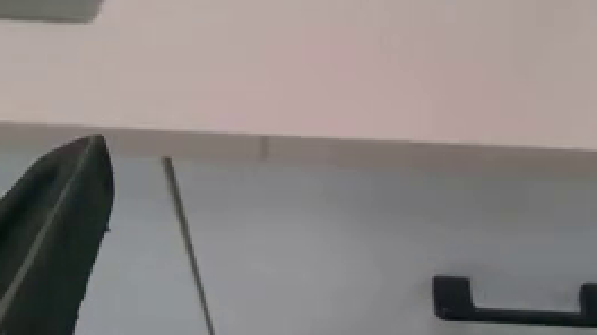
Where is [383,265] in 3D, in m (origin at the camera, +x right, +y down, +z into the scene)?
(0.045, 0.052, 0.383)

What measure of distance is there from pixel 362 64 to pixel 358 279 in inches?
5.07

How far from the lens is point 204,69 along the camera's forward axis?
0.318 meters

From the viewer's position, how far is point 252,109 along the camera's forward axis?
30.2cm

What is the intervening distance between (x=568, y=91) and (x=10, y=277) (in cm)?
26.4

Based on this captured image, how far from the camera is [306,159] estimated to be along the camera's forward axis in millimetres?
307

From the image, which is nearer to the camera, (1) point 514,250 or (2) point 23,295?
(2) point 23,295

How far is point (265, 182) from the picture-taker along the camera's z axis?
13.17 inches

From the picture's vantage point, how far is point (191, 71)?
0.318 metres

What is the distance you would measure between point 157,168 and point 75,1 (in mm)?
90

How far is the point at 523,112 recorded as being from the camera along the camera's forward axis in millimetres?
299

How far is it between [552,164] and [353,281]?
139mm

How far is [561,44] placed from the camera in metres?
0.329

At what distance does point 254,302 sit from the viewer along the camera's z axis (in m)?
0.420

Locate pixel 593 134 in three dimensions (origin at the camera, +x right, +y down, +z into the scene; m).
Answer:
(0.120, -0.013, 0.291)

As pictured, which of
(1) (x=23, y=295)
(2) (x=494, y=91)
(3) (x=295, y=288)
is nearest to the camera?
(1) (x=23, y=295)

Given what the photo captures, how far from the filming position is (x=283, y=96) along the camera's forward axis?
30.5cm

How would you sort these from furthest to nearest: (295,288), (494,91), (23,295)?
1. (295,288)
2. (494,91)
3. (23,295)

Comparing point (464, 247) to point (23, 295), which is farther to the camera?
point (464, 247)

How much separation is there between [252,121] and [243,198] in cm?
5.6

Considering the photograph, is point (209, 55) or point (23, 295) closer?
point (23, 295)

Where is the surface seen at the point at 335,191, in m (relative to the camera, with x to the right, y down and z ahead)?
(0.018, 0.011, 0.335)
